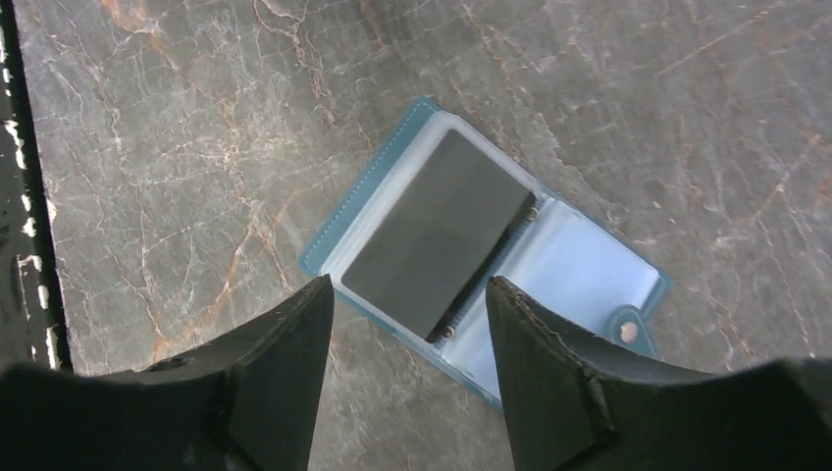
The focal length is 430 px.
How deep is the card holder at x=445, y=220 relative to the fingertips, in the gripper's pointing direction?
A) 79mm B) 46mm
B

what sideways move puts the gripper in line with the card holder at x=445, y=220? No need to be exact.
16mm right

